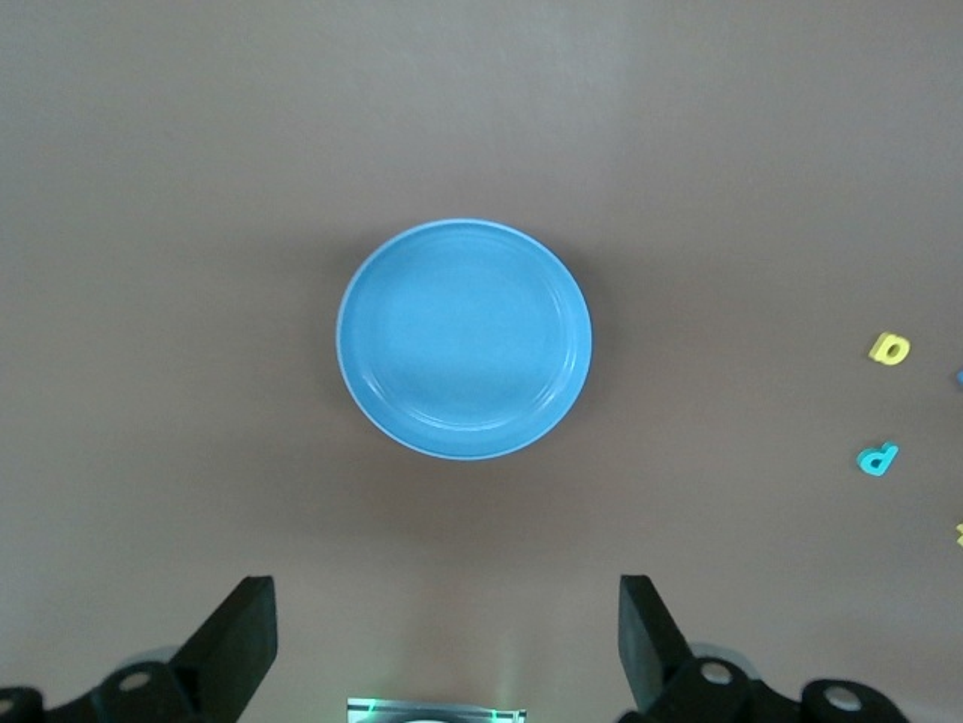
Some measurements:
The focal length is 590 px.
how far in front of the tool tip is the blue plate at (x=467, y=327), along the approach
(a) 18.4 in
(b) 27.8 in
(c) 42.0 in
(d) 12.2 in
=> d
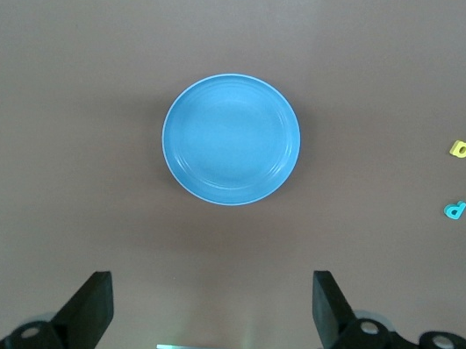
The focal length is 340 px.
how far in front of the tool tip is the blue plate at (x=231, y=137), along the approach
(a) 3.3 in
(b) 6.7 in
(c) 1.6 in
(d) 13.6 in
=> d
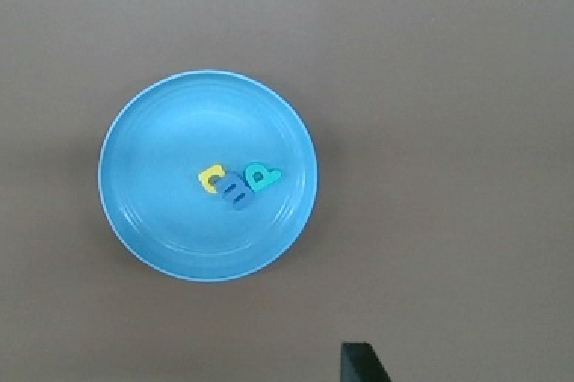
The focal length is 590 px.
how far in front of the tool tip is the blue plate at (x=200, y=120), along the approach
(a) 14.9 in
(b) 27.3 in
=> a
